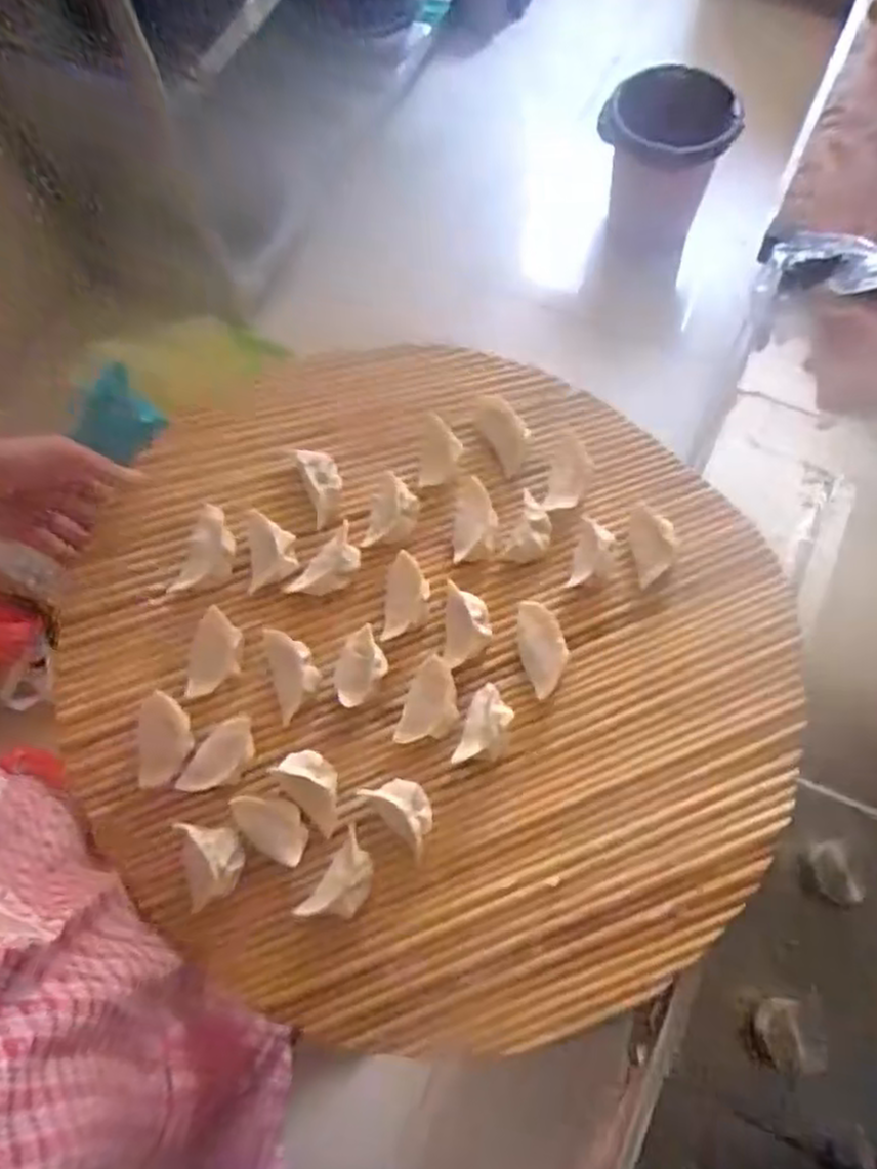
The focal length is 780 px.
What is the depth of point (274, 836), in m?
0.49
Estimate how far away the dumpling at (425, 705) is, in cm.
53.8
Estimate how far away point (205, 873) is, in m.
0.48
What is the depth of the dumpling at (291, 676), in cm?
53.3
